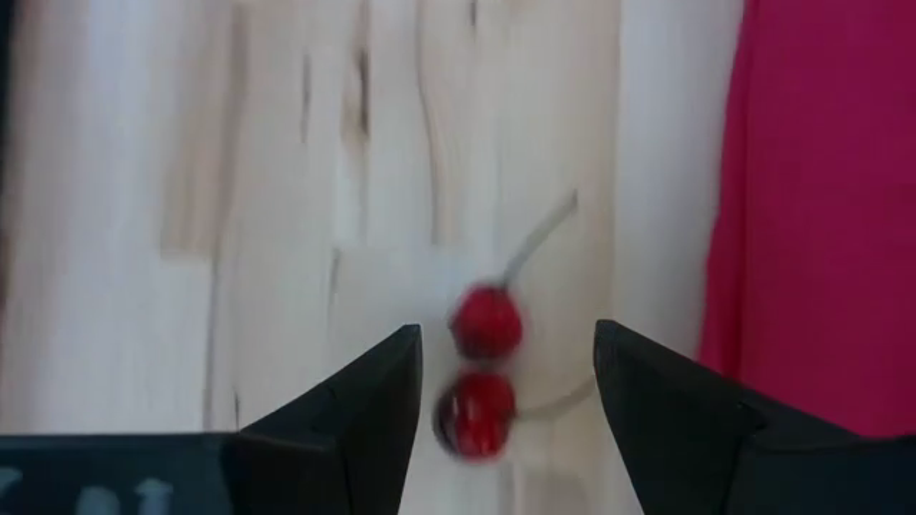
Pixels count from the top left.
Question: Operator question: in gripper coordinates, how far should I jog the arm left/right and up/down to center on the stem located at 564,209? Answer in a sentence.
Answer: In the gripper frame, pointing the fingers straight at the stem located at 564,209 calls for a shift of 2.0 centimetres to the right and 2.4 centimetres up.

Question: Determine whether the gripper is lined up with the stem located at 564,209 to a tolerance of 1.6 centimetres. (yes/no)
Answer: no

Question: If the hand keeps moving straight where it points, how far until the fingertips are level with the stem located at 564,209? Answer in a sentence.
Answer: The approach-axis offset between the TCP and the stem located at 564,209 is 3.6 centimetres.

